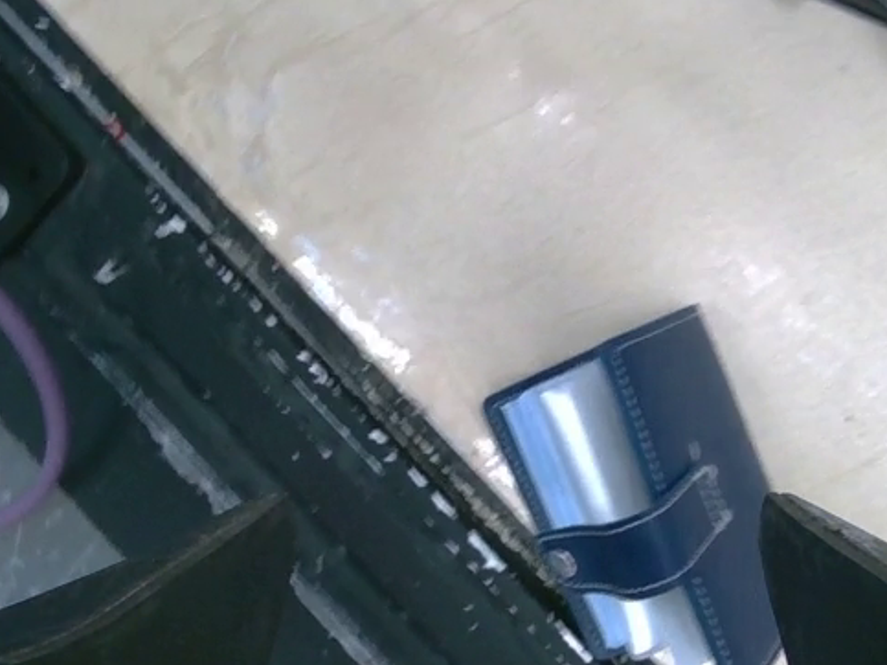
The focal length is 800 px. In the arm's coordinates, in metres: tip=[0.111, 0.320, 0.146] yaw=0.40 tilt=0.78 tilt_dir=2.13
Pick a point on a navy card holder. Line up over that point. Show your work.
Navy card holder: pixel (619, 432)
Where the gripper would land: (567, 462)
Error right in the picture ~ 0.014 m
Error up in the picture ~ 0.008 m
Picture right, in the arm's axes = (cos(yaw), sin(yaw)) = (cos(0.40), sin(0.40)) = (0.921, 0.389)
Picture up, in the arm's axes = (-sin(yaw), cos(yaw)) = (-0.389, 0.921)
Move = error right * picture right + error up * picture up = 0.014 * (0.921, 0.389) + 0.008 * (-0.389, 0.921) = (0.010, 0.013) m
Goal = tip + move = (0.111, 0.320) + (0.010, 0.013) = (0.121, 0.333) m
Length of the move = sqrt(0.010**2 + 0.013**2) = 0.016 m
Already lined up (within 0.02 m)? 0.016 < 0.02, so yes
